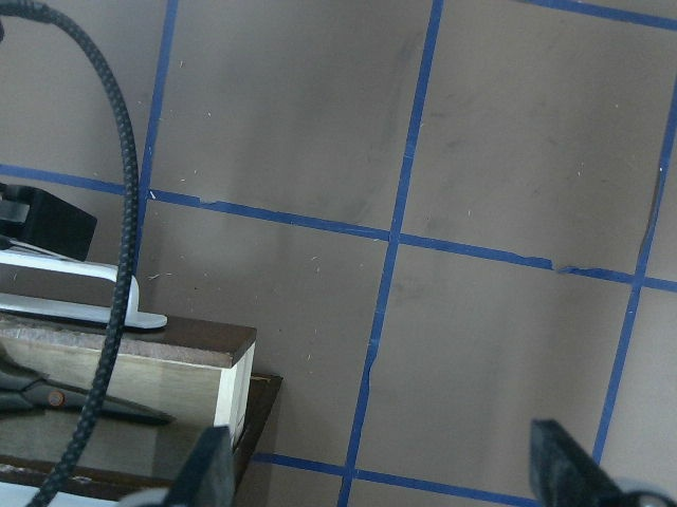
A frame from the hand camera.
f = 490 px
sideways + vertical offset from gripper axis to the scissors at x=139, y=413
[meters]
Left 0.159 m, then down 0.076 m.
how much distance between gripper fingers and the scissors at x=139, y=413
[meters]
Roughly 0.255 m.
